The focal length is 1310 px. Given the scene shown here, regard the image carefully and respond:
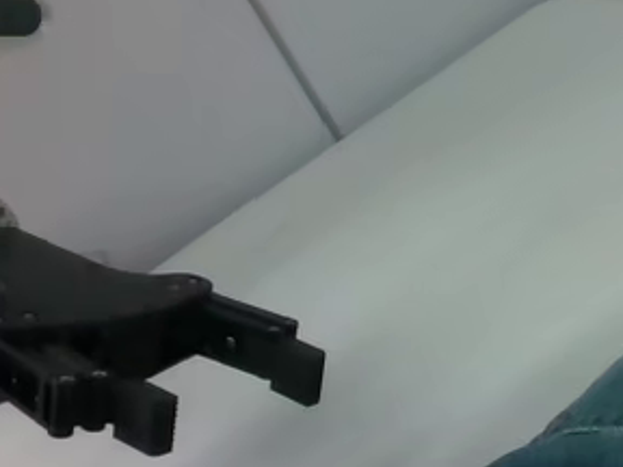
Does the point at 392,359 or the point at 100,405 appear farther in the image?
the point at 392,359

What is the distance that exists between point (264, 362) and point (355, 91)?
50.4 cm

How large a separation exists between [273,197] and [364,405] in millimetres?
354

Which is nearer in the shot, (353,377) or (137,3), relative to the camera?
(353,377)

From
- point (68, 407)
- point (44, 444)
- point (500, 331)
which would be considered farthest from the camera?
point (44, 444)

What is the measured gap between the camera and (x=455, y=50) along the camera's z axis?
39.05 inches

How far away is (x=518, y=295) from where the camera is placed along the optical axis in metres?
0.614

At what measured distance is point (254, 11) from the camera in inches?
36.47

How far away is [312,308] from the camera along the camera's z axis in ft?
2.422

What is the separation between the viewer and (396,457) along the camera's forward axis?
55.4cm

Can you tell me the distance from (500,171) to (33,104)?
0.323m

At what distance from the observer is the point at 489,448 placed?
0.520 metres

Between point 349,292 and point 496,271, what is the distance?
10.7 centimetres

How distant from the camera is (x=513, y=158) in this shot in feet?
2.494

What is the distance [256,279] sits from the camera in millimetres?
822

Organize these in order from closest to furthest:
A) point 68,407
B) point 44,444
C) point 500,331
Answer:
point 68,407, point 500,331, point 44,444

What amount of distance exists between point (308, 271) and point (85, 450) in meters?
0.161

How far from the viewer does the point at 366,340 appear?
0.664 meters

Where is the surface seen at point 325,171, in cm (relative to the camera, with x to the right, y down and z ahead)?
(1.0, -4.4, 93.0)

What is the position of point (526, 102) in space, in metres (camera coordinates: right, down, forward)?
(0.137, -0.084, 0.830)

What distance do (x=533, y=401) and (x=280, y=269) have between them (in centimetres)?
31.2

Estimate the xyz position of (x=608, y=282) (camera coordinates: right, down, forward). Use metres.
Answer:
(0.133, 0.022, 0.576)
